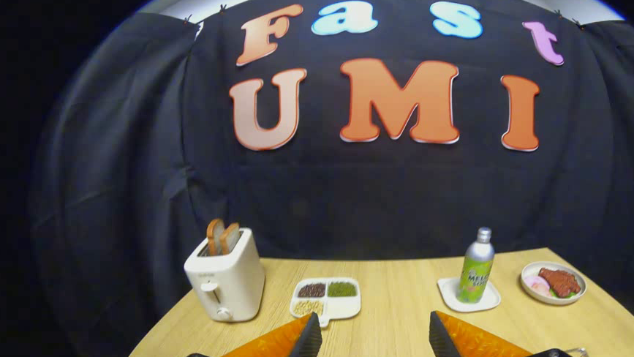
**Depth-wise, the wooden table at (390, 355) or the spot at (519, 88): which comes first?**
wooden table at (390, 355)

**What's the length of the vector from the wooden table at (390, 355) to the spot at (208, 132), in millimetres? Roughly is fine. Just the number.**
992

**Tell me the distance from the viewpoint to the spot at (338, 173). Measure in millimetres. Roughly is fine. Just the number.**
752

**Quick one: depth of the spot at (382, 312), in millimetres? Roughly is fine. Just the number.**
414

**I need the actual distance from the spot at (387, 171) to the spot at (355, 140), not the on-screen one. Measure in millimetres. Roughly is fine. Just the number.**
148

